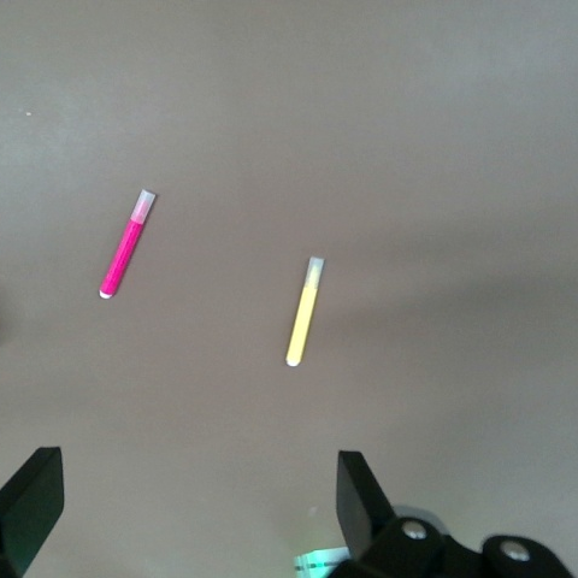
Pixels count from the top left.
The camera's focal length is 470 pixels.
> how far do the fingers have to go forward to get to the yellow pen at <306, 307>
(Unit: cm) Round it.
Approx. 38 cm.
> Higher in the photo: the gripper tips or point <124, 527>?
The gripper tips are higher in the photo.
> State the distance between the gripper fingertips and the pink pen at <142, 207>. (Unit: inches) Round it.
The pink pen at <142, 207> is 16 in away.
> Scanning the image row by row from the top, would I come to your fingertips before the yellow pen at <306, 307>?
No.
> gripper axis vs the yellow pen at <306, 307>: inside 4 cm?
No
